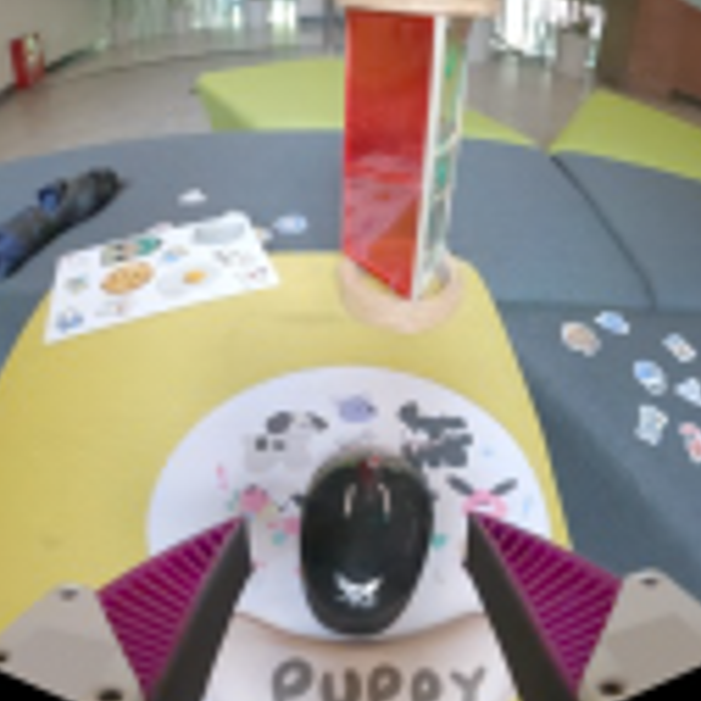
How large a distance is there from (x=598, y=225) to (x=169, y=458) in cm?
62.9

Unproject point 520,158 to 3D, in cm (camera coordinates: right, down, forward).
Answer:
(30.4, -34.0, 78.4)

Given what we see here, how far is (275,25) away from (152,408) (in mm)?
5879

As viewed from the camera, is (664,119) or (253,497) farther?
(664,119)

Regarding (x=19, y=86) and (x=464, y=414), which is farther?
(x=19, y=86)

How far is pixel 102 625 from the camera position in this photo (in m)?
0.08

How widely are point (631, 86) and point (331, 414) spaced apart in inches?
187.56

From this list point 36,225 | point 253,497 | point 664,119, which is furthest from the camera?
point 664,119

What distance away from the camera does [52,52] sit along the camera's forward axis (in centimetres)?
397.5

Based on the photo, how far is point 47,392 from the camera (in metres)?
0.31

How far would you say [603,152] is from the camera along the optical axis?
854 millimetres

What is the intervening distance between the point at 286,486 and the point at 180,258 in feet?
0.87

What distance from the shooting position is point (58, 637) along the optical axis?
0.07 metres

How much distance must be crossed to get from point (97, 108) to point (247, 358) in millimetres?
3059

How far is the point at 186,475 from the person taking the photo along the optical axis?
0.883ft

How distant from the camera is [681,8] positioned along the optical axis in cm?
276.4

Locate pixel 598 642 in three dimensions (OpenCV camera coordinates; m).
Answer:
(0.050, 0.059, 0.074)

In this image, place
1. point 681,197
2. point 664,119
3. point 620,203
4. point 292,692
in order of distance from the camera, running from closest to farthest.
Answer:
point 292,692 → point 620,203 → point 681,197 → point 664,119

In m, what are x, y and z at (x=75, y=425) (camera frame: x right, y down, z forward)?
(-0.188, 0.053, 0.293)

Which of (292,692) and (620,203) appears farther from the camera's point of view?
(620,203)

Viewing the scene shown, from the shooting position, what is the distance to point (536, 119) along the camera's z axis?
93.69 inches

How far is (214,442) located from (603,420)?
0.30 meters

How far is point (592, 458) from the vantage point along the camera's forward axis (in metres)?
0.36
